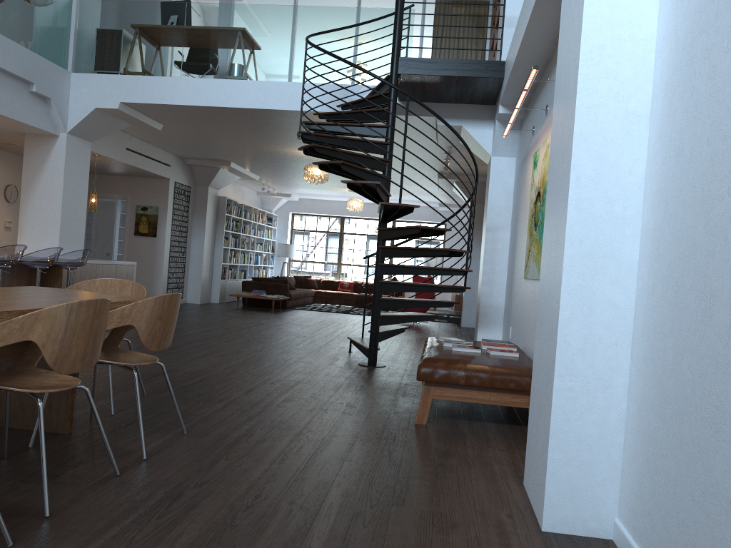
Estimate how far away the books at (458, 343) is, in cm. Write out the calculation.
Endpoints: (443, 342), (473, 343)
True size ~ 25.4 cm
Apparent size = sqrt((473 - 443)**2 + (343 - 342)**2) = 30 px
Focal length ~ 630 px
Depth = focal length * true size / apparent size = 630 * 25.4 / 30 = 533.4 cm
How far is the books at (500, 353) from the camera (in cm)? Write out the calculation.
Endpoints: (486, 350), (518, 353)
True size ~ 25.7 cm
Apparent size = sqrt((518 - 486)**2 + (353 - 350)**2) = 32 px
Depth = focal length * true size / apparent size = 630 * 25.7 / 32 = 506.0 cm
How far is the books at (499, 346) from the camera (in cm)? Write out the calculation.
Endpoints: (481, 345), (517, 348)
True size ~ 30.5 cm
Apparent size = sqrt((517 - 481)**2 + (348 - 345)**2) = 36 px
Depth = focal length * true size / apparent size = 630 * 30.5 / 36 = 533.8 cm
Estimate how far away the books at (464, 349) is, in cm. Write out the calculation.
Endpoints: (452, 347), (481, 349)
True size ~ 23.2 cm
Apparent size = sqrt((481 - 452)**2 + (349 - 347)**2) = 29 px
Depth = focal length * true size / apparent size = 630 * 23.2 / 29 = 504.0 cm
